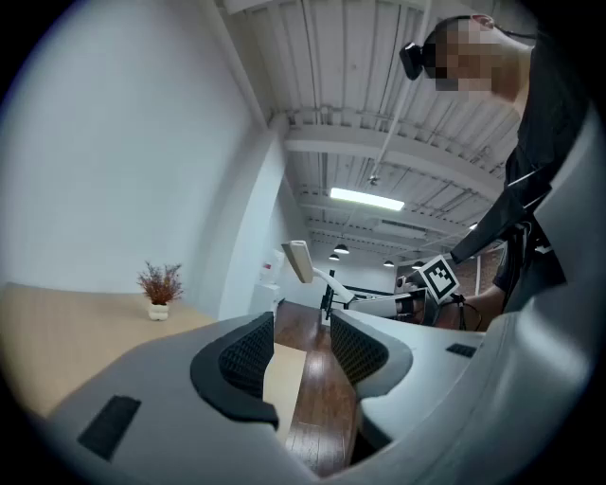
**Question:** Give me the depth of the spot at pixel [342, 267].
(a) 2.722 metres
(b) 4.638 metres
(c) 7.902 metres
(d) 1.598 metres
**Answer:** (b) 4.638 metres

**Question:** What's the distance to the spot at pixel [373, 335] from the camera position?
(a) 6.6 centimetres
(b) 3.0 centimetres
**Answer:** (a) 6.6 centimetres

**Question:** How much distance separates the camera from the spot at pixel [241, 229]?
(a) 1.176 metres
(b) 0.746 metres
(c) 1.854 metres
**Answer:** (a) 1.176 metres

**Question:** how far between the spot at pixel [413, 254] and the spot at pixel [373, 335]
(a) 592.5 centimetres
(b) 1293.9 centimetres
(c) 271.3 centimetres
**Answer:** (a) 592.5 centimetres

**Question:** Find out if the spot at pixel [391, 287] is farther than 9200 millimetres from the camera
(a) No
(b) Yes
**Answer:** (a) No

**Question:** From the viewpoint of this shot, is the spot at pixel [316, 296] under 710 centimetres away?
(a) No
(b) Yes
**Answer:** (b) Yes

